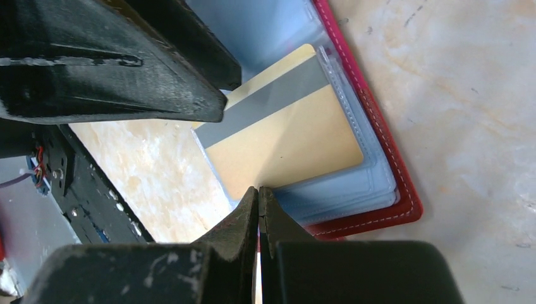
Measured across, the beige credit card @ (282, 142) comes to 54 mm.
